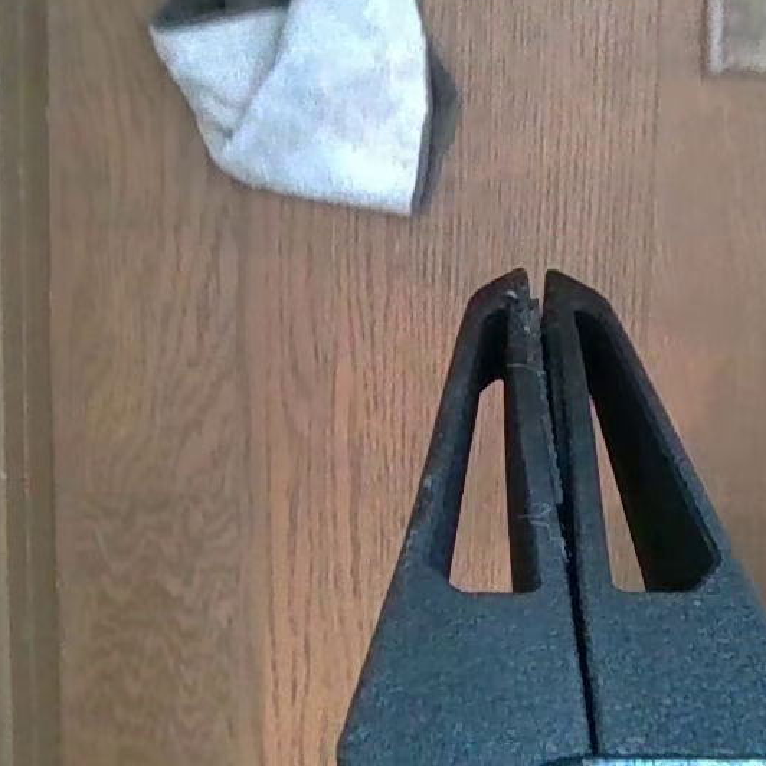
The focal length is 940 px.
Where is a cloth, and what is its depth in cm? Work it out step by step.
Position in the image: (291, 42)
Edges: (163, 6), (452, 119)
Size in the image = √((452 - 163)² + (119 - 6)²) = 310 px
Real size ≈ 17.7 cm
Distance from the camera = focal length · real size / size in the image = 940 · 17.7 / 310 = 53.7 cm
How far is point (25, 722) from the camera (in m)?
0.56
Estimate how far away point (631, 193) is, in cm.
57.0
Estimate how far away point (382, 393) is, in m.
0.58
